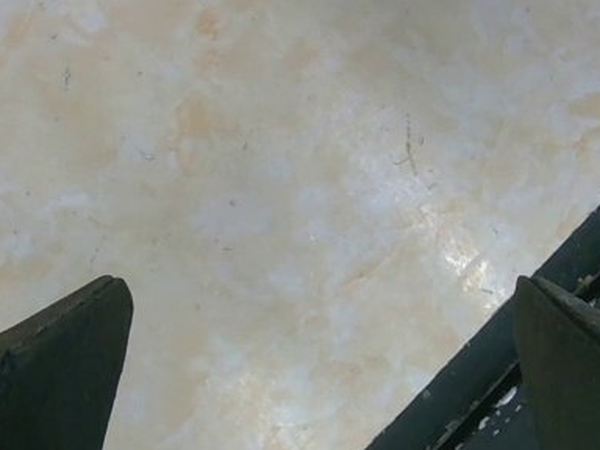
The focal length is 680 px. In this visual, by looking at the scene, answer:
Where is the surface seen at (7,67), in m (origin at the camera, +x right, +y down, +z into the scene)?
(-0.136, -0.073, 0.315)

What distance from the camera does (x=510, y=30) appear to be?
1.191ft

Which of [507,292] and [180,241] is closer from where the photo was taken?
[180,241]

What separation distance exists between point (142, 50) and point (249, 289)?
0.127 meters

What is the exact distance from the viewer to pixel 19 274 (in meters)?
0.311

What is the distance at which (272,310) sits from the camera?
331mm

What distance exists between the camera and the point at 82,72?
321 mm

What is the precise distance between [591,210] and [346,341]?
15.5cm

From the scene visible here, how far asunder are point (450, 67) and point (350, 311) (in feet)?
0.457

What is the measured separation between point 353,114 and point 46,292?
0.562 ft

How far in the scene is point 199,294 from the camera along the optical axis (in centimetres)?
32.5

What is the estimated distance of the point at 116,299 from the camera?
14.4cm

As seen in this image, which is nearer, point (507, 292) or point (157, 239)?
point (157, 239)

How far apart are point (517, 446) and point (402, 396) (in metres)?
0.068

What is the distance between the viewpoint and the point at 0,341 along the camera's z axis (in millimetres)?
108

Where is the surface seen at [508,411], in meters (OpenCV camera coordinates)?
(0.108, 0.097, 0.348)

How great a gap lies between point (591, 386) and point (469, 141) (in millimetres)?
262

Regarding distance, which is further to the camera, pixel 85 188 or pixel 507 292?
pixel 507 292

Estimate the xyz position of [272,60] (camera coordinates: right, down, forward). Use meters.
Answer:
(-0.014, -0.083, 0.338)

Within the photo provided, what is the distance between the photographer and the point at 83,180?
319 mm

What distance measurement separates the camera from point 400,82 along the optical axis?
0.350m
